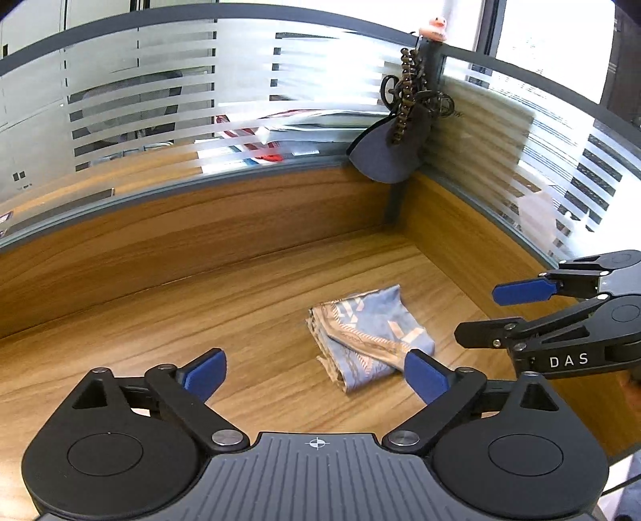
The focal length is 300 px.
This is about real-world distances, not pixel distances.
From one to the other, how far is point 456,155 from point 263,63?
312mm

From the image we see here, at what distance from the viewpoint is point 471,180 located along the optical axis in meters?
0.403

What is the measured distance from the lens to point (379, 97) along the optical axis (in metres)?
0.395

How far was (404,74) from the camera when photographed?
35.2 centimetres

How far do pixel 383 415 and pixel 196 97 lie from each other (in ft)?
1.344

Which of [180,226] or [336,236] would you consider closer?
[180,226]

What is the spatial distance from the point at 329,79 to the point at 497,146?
0.253 meters

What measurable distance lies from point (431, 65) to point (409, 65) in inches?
2.22

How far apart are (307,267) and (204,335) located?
0.178 m

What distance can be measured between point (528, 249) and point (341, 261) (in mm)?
279

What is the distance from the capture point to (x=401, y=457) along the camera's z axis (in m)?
0.050

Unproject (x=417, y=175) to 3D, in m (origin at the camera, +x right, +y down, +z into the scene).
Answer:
(0.168, -0.160, 0.479)

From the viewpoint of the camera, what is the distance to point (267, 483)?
43 mm

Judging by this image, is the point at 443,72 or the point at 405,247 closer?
the point at 443,72

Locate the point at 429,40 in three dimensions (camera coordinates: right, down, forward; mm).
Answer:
(170, -352, 339)

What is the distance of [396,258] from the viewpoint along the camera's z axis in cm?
47.6

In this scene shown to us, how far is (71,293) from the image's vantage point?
0.997 ft

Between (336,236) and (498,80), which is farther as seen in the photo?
(336,236)

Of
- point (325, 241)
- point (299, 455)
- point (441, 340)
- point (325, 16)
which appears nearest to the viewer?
point (299, 455)

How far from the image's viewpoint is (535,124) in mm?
281

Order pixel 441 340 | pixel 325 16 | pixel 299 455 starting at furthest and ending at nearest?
pixel 441 340 > pixel 325 16 > pixel 299 455

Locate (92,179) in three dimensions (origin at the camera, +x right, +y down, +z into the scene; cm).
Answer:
(-27.6, -10.8, 27.6)

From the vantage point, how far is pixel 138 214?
0.312m
